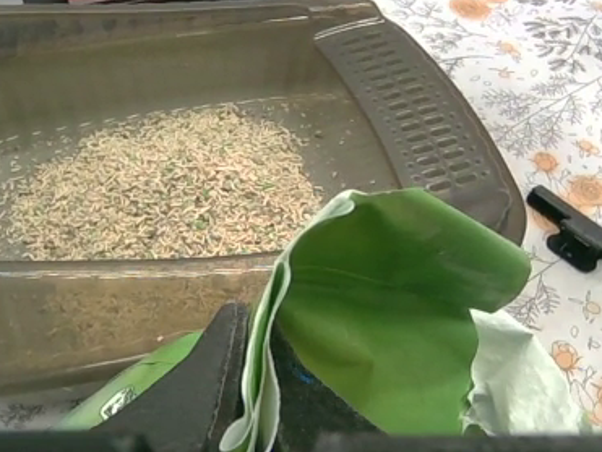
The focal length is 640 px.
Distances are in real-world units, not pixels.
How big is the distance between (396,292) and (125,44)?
0.357 m

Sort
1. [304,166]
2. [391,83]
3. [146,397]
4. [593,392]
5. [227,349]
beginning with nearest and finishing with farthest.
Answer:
[146,397] → [227,349] → [593,392] → [391,83] → [304,166]

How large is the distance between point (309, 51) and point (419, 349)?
0.359 m

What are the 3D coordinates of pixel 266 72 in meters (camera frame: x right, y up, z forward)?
(-0.027, 0.119, 0.498)

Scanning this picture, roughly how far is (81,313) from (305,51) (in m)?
0.288

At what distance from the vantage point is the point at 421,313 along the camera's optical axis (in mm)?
161

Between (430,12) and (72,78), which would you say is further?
(430,12)

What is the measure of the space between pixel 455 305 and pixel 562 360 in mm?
274

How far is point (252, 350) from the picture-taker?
0.104 m

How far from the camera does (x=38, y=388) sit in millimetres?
279

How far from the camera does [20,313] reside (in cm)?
26.6

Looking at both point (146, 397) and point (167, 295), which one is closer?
point (146, 397)

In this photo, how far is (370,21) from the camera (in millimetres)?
460

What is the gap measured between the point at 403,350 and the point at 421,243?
0.035 meters

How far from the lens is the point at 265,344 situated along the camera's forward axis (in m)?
0.106

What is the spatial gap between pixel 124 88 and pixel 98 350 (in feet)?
0.805

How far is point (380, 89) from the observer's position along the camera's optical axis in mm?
423

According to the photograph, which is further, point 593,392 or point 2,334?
point 593,392

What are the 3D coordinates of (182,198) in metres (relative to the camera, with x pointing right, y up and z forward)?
(-0.078, 0.018, 0.416)

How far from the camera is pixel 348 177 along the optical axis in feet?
1.536

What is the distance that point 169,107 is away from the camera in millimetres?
490

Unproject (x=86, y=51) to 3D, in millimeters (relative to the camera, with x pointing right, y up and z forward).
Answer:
(-150, 122, 438)

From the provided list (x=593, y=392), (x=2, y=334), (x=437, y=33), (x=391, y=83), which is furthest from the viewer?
(x=437, y=33)
